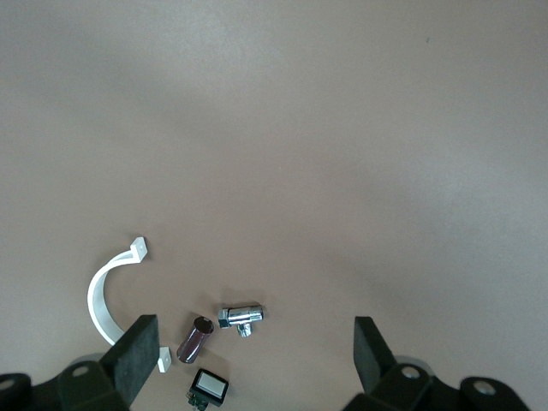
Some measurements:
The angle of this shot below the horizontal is 72°.
